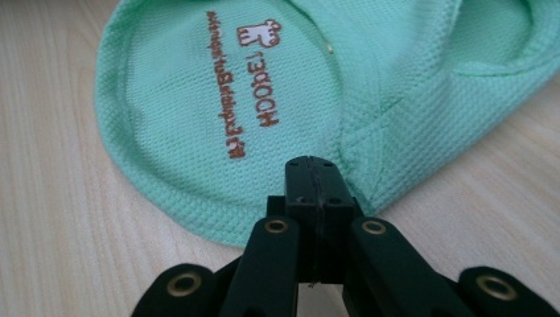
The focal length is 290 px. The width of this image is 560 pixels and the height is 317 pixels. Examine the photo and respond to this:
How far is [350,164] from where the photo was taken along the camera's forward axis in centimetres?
9.7

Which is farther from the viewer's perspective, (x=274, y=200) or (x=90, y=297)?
(x=90, y=297)

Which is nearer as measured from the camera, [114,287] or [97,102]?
[114,287]

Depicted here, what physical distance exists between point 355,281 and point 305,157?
0.143 ft

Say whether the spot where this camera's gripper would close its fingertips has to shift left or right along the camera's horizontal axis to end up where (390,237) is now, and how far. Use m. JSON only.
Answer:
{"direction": "right", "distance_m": 0.017}

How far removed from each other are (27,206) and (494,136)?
0.663ft

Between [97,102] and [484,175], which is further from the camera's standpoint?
[97,102]

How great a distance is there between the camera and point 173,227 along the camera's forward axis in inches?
4.48

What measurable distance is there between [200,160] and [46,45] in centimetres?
15.6

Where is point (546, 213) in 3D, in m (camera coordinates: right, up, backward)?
(0.095, -0.019, -0.101)

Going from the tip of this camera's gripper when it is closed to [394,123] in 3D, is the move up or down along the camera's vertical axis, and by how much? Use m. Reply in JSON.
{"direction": "up", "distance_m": 0.020}

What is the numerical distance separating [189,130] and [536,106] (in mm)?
137

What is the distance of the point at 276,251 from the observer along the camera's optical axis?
0.203ft

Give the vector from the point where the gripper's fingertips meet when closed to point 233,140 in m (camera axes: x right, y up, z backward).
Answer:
(-0.027, 0.016, -0.003)

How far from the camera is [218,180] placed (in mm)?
107

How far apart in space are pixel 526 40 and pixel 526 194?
61mm

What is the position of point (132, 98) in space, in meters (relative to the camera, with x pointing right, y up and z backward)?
(-0.073, 0.031, -0.143)

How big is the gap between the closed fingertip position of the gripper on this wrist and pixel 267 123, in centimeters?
2.7

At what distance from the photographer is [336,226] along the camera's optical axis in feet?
0.243

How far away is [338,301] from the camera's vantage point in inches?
3.37

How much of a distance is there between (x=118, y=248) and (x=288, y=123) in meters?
0.089

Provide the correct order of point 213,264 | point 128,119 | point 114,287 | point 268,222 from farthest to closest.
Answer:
point 128,119 > point 114,287 > point 213,264 > point 268,222

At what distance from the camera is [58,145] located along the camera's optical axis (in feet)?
0.487

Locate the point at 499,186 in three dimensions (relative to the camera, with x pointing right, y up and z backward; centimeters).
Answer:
(8.3, -1.0, -10.7)

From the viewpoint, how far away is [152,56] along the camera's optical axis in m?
0.159

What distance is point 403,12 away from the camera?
130 mm

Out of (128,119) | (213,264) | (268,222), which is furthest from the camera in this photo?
(128,119)
